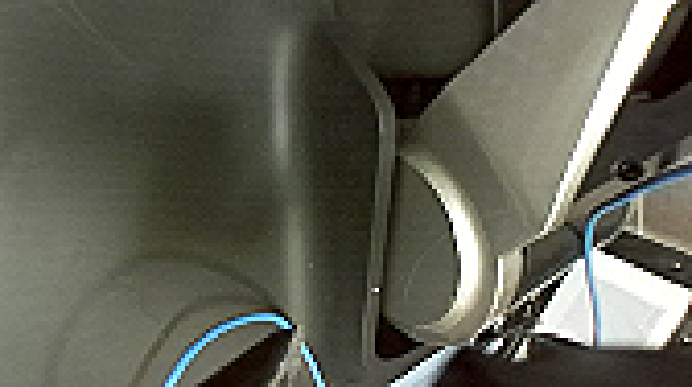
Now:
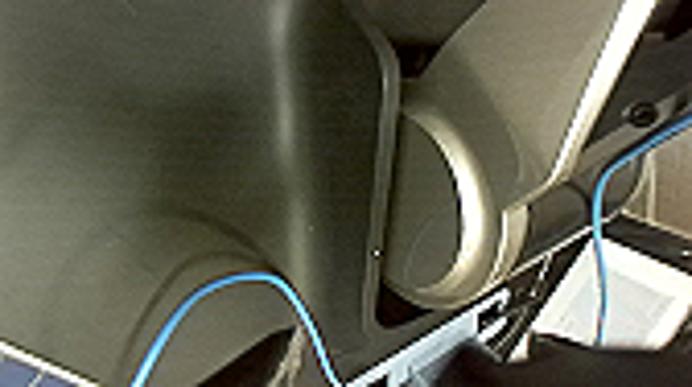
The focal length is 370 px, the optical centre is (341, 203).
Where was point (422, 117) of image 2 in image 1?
[418, 162]
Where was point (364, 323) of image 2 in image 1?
[364, 356]
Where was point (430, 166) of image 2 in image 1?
[426, 209]
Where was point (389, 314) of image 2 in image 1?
[388, 347]
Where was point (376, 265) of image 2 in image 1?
[376, 301]
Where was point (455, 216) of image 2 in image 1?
[451, 256]
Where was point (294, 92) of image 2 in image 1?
[292, 135]
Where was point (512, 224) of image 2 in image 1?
[508, 269]
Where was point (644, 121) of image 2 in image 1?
[632, 174]
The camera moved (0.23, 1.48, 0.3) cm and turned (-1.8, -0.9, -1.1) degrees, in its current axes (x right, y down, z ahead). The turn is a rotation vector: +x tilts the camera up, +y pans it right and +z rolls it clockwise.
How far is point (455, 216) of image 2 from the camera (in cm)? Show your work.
In image 1: (451, 256)
Lens distortion: small
Corrected for the turn = (451, 256) rotated by (1.8, 0.9, 1.1) degrees = (456, 247)
Shift in y = 247 - 216 = 31 px
Pixels from centre = 247 - 203 = 44 px
Depth = (focal length · move down - pixels from centre · move ahead) / shift = (370 · 1.48 - 44 · 0.3) / 31 = (547.6 - 13.2) / 31 = 534.4 / 31 = 17.2 cm
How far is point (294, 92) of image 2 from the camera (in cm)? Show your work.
In image 1: (292, 135)
Lens distortion: small
Corrected for the turn = (292, 135) rotated by (1.8, 0.9, 1.1) degrees = (299, 122)
Shift in y = 122 - 92 = 30 px
Pixels from centre = 122 - 203 = -81 px
Depth = (focal length · move down - pixels from centre · move ahead) / shift = (370 · 1.48 - (-81) · 0.3) / 30 = (547.6 - (-24.3)) / 30 = 571.9 / 30 = 19.1 cm
